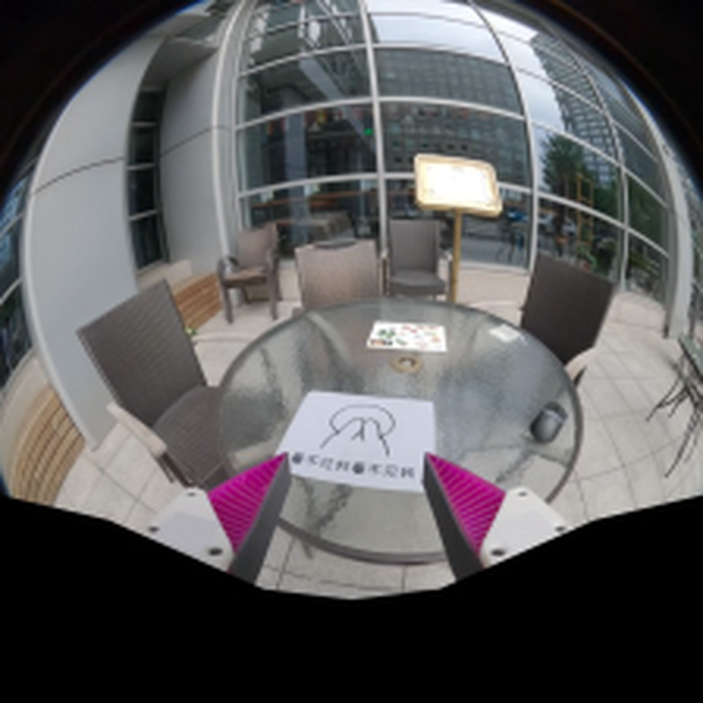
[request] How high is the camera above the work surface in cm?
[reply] 38.2 centimetres
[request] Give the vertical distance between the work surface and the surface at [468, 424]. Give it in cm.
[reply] 0.0 centimetres
